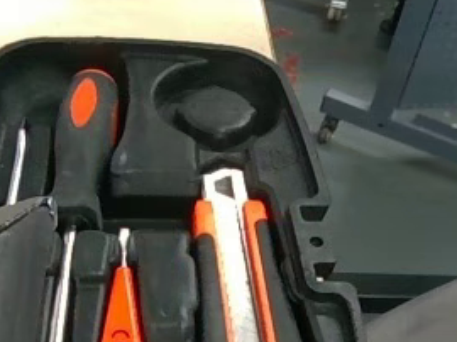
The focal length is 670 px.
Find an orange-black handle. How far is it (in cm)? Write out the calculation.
Position in the image: (83, 143)
Edge pixels: (55, 146), (110, 150)
Size in pixels = sqrt((110 - 55)^2 + (150 - 146)^2) = 55 px
Real size: about 2.3 cm
Depth = focal length * real size / size in pixels = 670 * 2.3 / 55 = 28.0 cm
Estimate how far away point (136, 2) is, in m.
0.394
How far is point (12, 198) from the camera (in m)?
0.257
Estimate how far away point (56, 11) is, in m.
0.380
